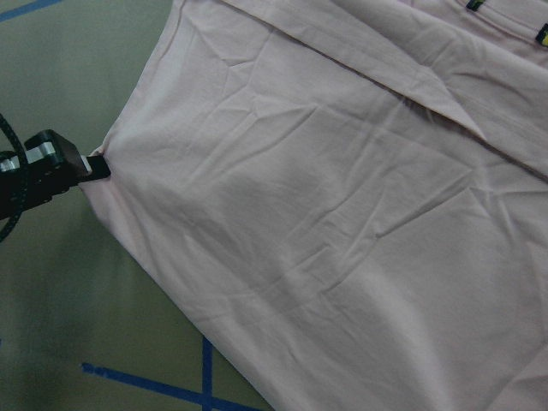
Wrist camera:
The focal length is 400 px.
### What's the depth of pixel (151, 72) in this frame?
0.370 meters

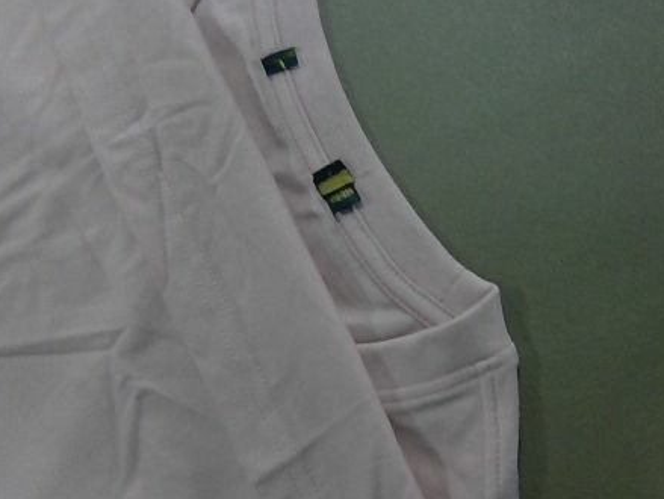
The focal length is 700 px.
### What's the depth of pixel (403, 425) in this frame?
0.230 meters

